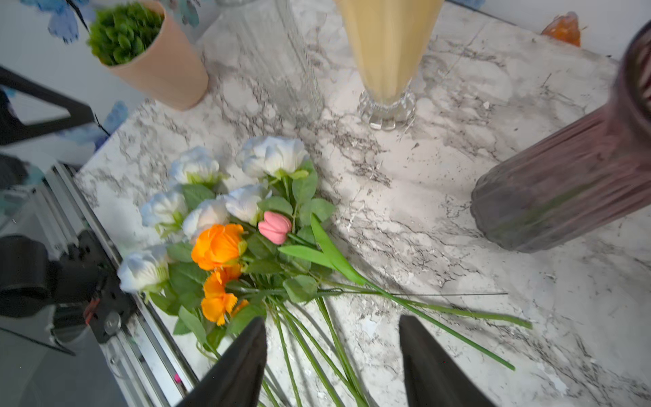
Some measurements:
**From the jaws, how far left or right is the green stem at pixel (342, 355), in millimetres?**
right 17

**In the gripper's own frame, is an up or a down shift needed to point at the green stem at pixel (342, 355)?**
down

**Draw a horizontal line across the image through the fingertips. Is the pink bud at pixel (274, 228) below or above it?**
above

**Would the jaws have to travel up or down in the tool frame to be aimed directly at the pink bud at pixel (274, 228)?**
down

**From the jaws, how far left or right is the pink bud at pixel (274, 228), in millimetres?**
left 68

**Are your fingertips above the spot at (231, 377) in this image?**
yes

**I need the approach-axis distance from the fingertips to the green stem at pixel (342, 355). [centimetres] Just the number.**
11.2

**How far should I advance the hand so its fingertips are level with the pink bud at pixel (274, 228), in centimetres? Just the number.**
18.1

